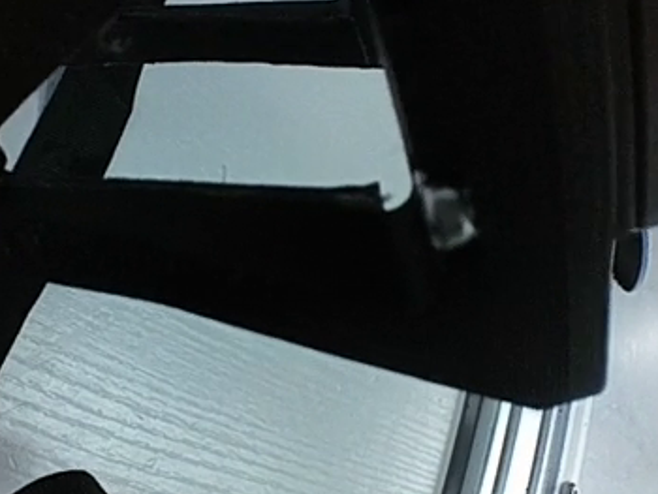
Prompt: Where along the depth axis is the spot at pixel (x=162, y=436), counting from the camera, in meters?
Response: Roughly 0.182m from the viewpoint.

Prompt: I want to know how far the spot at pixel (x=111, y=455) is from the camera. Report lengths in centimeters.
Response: Maybe 17.0cm.

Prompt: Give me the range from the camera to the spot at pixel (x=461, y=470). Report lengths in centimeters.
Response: 27.1cm, roughly.

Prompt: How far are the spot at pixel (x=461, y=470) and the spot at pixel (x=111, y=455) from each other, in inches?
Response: It's about 6.4in.

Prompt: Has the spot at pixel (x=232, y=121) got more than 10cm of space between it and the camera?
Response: yes

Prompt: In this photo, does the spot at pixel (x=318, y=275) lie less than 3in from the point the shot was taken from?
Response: yes

